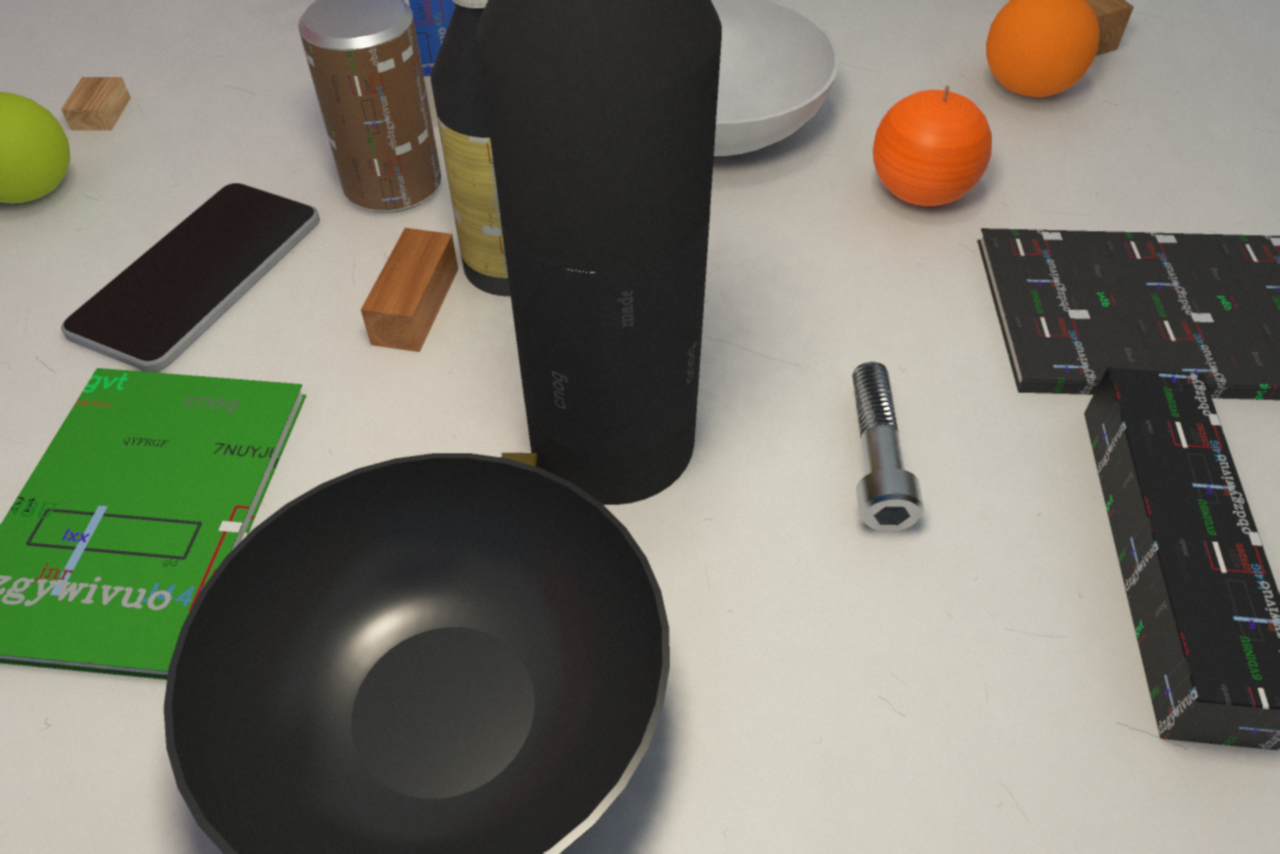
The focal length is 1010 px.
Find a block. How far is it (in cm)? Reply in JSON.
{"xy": [410, 290], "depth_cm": 57.5}
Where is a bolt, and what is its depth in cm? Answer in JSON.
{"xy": [882, 457], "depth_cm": 50.2}
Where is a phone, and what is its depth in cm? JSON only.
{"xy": [190, 277], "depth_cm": 61.1}
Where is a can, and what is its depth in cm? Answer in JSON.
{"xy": [373, 100], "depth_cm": 59.8}
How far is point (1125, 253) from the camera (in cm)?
62.3
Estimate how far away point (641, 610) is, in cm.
42.4
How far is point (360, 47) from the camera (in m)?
0.57
